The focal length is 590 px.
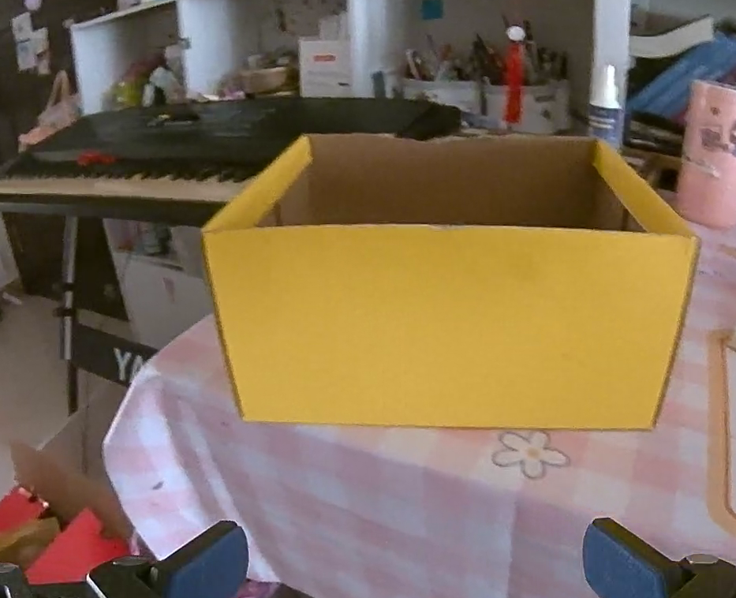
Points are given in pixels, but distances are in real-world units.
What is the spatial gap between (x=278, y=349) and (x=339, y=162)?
211mm

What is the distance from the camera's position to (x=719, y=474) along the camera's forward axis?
261mm

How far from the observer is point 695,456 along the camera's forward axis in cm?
27.6

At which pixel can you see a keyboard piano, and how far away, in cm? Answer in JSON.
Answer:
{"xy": [194, 157], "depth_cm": 83.6}

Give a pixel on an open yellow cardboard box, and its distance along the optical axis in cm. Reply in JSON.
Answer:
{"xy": [450, 323], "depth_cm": 27.9}

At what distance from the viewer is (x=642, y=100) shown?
735 millimetres

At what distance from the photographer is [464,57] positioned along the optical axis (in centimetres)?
101.6

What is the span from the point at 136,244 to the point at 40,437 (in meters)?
0.643

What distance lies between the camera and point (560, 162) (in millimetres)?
433

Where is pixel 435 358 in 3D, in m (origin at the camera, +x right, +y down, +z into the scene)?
(0.034, 0.029, 0.290)

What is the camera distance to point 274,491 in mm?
366

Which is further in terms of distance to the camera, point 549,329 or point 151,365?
point 151,365

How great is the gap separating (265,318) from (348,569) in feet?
0.631

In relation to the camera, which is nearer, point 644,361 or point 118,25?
point 644,361

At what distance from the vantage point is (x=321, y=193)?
18.66 inches

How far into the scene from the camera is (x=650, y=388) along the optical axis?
0.283m

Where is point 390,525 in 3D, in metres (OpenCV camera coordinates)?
(0.012, 0.129, 0.320)

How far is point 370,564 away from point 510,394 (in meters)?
0.153

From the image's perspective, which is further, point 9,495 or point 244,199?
point 9,495
